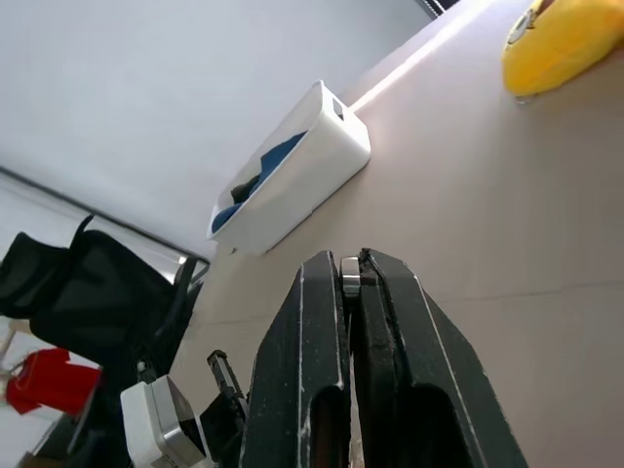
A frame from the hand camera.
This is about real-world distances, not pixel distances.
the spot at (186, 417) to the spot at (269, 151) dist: 387 mm
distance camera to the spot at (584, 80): 257 mm
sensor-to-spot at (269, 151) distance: 527 mm
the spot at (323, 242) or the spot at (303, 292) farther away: the spot at (323, 242)
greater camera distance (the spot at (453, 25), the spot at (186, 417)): the spot at (453, 25)
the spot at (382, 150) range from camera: 439 mm
